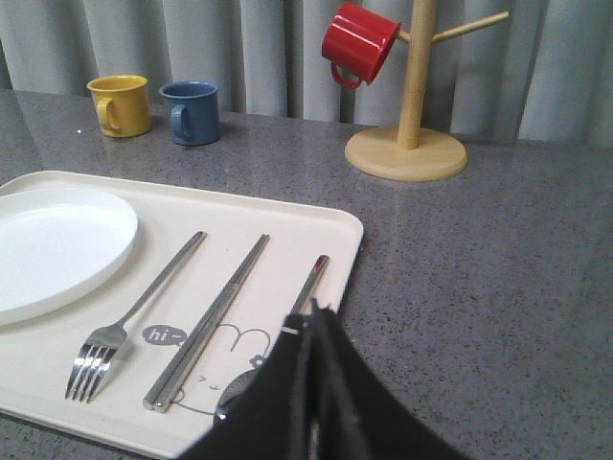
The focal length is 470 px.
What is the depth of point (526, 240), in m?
0.429
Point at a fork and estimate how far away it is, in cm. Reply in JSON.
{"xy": [92, 361], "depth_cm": 29.6}
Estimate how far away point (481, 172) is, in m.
0.545
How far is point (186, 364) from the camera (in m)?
0.299
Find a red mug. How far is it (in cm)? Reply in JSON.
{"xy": [358, 40], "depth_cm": 50.7}
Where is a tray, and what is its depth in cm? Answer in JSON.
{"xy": [39, 347], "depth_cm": 31.4}
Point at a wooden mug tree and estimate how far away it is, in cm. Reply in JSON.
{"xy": [403, 152], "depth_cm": 56.8}
